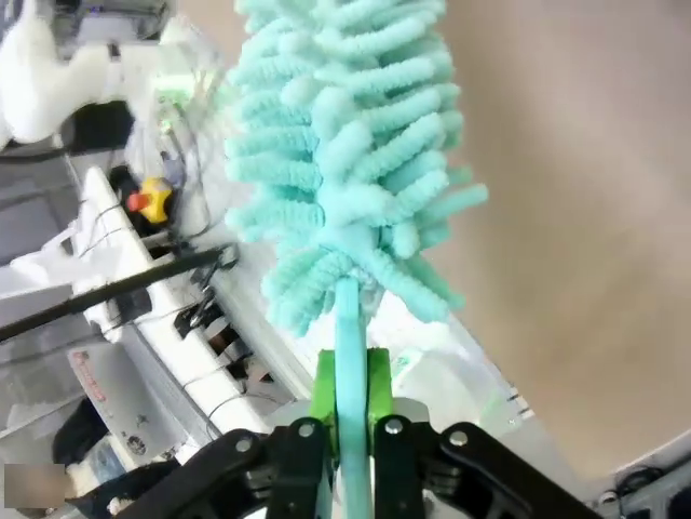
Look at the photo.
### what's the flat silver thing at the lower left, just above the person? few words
a laptop with stickers

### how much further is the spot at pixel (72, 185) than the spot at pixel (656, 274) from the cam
305 cm

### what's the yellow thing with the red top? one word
Button

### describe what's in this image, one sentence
A robot gripper with black arms and green fingers holds a fluffy teal duster, with a cluttered lab workspace of white robot arm parts, cables and a laptop behind it.

